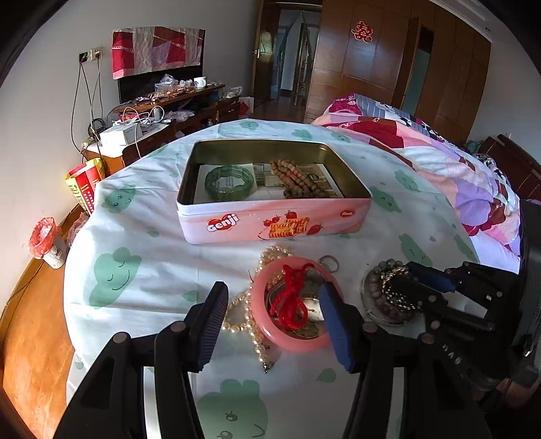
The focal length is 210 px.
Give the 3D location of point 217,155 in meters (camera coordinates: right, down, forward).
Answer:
(-0.079, -0.111, 0.280)

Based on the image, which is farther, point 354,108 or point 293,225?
point 354,108

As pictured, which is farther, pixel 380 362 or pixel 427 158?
pixel 427 158

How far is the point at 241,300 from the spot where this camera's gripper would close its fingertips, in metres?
0.037

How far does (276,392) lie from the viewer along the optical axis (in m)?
0.102

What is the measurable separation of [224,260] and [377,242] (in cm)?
16.8

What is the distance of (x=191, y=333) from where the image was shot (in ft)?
0.239

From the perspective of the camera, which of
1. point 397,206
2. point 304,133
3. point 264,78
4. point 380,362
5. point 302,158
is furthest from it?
point 264,78

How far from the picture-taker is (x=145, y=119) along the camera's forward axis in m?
0.918

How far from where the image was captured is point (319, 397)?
0.101 meters

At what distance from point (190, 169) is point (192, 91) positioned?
1265mm

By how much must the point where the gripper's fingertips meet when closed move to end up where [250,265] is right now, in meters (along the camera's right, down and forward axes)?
(-0.020, -0.005, 0.050)

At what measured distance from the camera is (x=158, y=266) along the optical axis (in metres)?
0.156

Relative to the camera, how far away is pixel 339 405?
96 millimetres

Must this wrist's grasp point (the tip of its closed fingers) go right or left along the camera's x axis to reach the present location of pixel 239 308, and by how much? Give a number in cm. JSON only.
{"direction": "left", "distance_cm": 2.5}

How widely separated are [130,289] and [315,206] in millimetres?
176

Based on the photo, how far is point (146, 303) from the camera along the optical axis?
0.131 m

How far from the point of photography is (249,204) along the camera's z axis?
0.563 feet

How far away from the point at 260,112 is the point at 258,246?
3085 mm

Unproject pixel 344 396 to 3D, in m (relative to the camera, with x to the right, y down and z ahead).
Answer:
(0.048, 0.111, 0.101)

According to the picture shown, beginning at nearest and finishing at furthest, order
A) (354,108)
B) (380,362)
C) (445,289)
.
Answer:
(380,362)
(445,289)
(354,108)

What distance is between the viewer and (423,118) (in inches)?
79.98

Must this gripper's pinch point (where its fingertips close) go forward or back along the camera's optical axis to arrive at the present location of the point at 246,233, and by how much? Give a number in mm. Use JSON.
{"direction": "forward", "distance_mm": 63}

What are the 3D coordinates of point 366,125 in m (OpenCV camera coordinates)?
(0.395, -0.451, 0.729)

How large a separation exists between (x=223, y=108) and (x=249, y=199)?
5.563 feet

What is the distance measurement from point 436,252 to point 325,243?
166 mm
